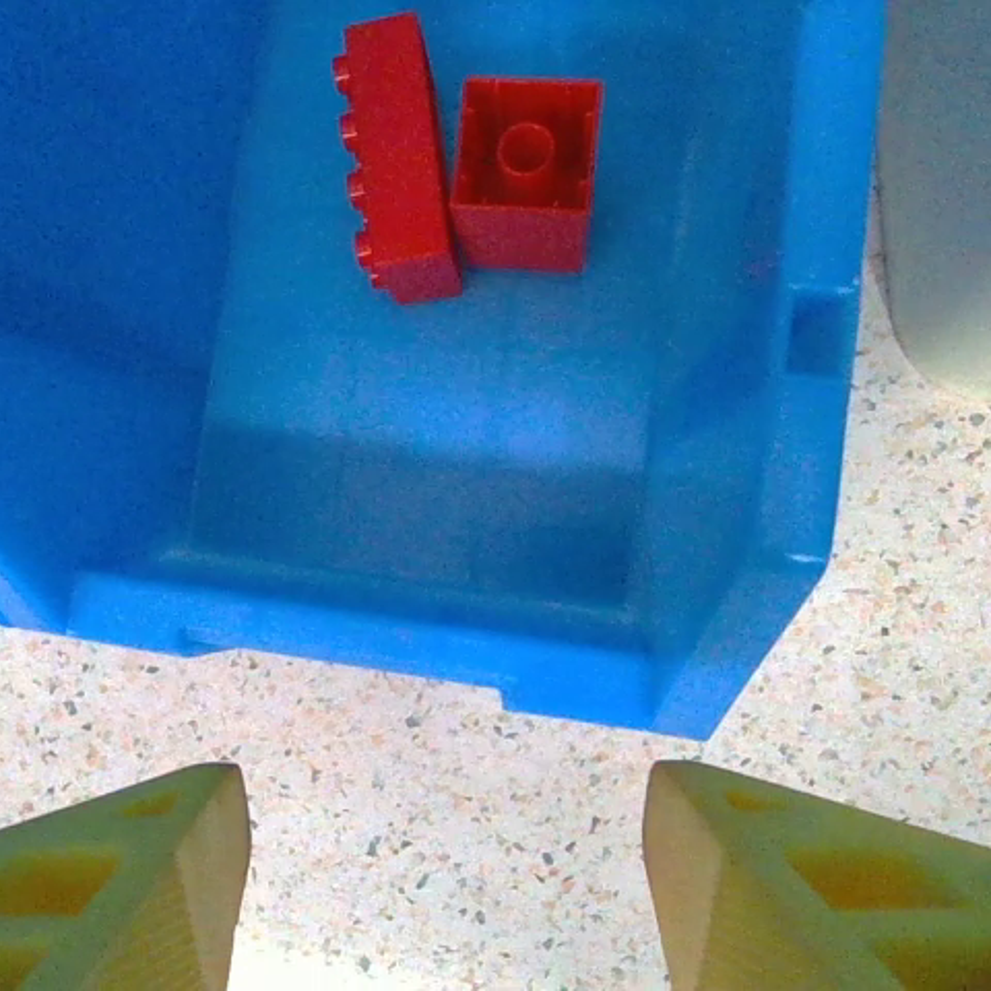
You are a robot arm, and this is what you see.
Query: Horizontal and vertical move so the jaws point at the red lego at 380,73?
a. left by 0.01 metres and up by 0.08 metres
b. left by 0.01 metres and down by 0.08 metres
Result: a.
Query: How far past the fingertips, in the pointing direction, is the red lego at 380,73?
a. 0.16 metres
b. 0.32 metres
Result: a.
